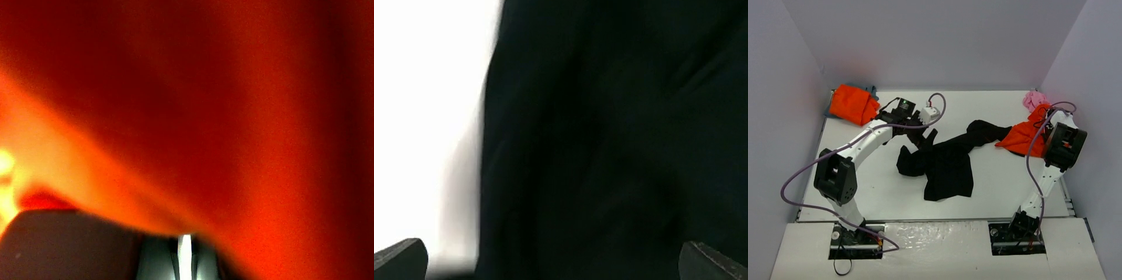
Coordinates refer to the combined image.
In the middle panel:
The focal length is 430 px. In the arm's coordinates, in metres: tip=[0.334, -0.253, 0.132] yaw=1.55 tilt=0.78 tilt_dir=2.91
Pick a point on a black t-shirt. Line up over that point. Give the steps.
Black t-shirt: at (662, 150)
Where the gripper would land: (524, 208)
Gap right in the image ≈ 0.080 m
Gap up in the image ≈ 0.034 m
Image right, in the arm's axes = (cos(yaw), sin(yaw)) = (cos(1.55), sin(1.55)) = (0.021, 1.000)
Image up, in the arm's axes = (-sin(yaw), cos(yaw)) = (-1.000, 0.021)
Move = gap right · image right + gap up · image up = 0.080 · (0.021, 1.000) + 0.034 · (-1.000, 0.021) = (-0.032, 0.081) m
Goal = tip + move = (0.334, -0.253) + (-0.032, 0.081) = (0.302, -0.172) m
Distance to move = √((-0.032)² + 0.081²) = 0.087 m
Lined up already (within 0.02 m)? 0.087 ≥ 0.02, so no
